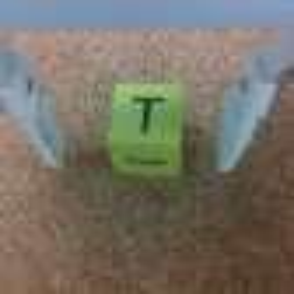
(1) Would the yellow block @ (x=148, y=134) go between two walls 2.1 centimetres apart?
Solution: No.
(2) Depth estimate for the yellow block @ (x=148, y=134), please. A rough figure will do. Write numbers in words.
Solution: Seventeen centimetres.
